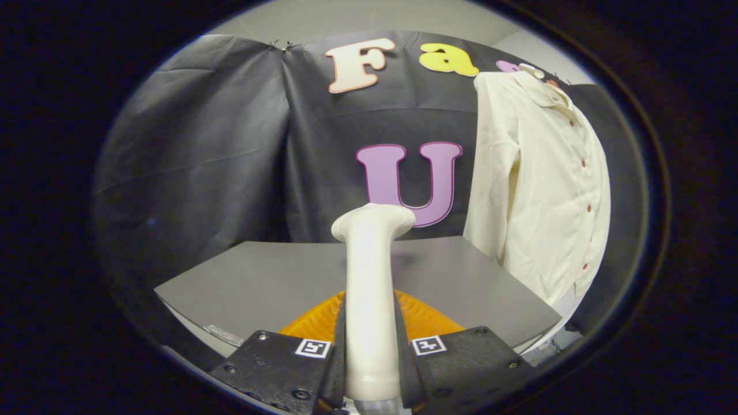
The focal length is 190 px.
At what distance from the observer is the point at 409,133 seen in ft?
1.66

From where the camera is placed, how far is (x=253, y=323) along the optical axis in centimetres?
13.1

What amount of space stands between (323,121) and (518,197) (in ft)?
1.90

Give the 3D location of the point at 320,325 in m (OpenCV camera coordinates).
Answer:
(-0.031, 0.075, 0.090)

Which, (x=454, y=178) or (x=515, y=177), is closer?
(x=515, y=177)

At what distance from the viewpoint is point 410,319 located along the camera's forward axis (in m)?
0.10

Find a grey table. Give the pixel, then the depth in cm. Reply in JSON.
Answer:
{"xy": [271, 282], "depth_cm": 22.2}

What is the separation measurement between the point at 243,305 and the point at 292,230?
413 millimetres

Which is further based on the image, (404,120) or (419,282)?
(404,120)

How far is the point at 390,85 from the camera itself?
0.47 meters

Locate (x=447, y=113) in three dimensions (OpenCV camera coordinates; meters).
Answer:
(0.227, -0.358, 0.472)

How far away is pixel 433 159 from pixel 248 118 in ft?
1.88

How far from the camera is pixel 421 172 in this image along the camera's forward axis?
0.53 m

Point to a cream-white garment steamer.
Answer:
(370,287)

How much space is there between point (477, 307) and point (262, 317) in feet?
0.73

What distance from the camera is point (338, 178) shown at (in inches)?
22.95

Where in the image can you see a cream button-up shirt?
(542,184)

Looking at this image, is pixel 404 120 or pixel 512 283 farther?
pixel 404 120

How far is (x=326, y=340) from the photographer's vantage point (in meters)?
0.07

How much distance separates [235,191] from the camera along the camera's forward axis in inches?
15.22
